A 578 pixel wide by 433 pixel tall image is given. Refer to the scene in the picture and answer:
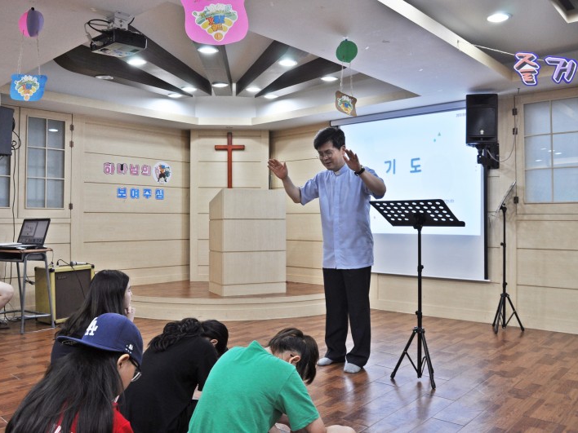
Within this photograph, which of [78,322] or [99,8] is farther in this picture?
[99,8]

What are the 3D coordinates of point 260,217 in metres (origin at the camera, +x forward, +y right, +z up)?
(5.67, -0.32, -0.01)

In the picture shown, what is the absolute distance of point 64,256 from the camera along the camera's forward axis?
6060mm

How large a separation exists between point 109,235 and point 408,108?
4.11 metres

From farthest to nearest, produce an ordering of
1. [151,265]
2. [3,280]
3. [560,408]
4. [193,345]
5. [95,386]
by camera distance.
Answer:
[151,265]
[3,280]
[560,408]
[193,345]
[95,386]

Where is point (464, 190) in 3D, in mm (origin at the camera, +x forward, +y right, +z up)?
(5578, 1937, 289)

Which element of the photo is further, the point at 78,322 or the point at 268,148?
the point at 268,148

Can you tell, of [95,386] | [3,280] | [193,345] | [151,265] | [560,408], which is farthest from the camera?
[151,265]

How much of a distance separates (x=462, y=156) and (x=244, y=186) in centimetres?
307

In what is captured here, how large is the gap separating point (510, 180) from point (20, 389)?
4.92 m

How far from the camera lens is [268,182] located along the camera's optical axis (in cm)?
735

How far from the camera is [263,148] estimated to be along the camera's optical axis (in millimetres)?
7318

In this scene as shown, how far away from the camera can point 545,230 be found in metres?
5.23

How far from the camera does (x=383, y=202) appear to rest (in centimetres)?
349

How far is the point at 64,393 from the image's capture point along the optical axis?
1000mm

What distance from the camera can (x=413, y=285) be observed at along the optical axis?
237 inches

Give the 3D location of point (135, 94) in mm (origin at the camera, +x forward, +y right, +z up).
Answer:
(6341, -1962, 1550)

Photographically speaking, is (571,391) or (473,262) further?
(473,262)

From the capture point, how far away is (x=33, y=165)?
5890 mm

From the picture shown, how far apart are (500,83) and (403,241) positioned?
6.78ft

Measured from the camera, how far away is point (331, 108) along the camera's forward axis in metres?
6.21

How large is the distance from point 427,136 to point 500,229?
1325 millimetres

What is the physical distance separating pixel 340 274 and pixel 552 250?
8.81 feet
